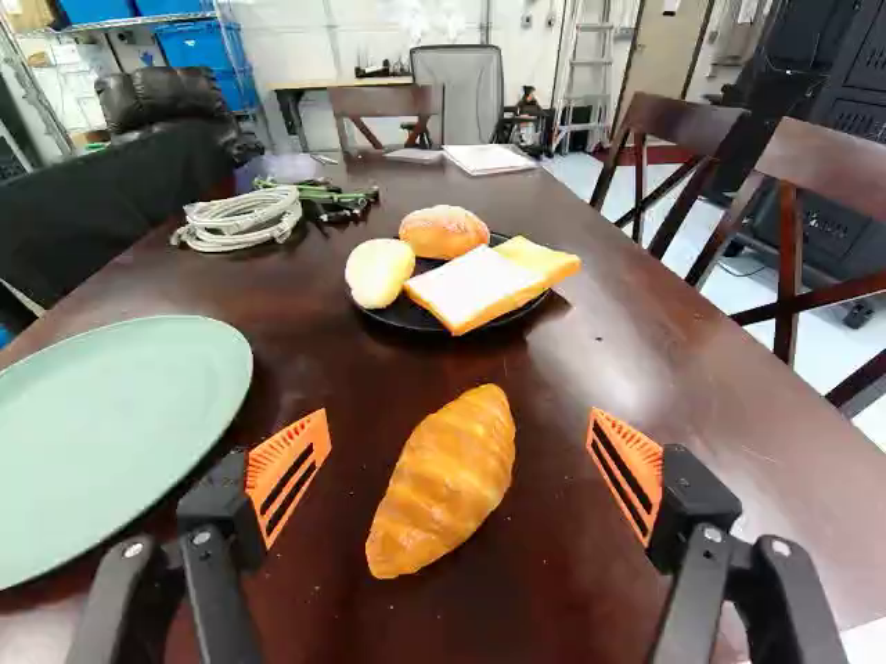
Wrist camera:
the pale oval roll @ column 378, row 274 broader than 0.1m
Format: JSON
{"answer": false}

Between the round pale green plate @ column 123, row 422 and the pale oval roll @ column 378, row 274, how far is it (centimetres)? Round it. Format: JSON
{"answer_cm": 25}

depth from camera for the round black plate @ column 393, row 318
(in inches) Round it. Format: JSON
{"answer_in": 14}

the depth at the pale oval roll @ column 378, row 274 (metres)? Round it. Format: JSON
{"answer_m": 0.35}

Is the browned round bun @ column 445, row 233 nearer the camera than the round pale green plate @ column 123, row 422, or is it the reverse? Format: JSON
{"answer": "round pale green plate"}

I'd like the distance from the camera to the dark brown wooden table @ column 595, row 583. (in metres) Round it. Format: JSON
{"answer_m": 0.18}

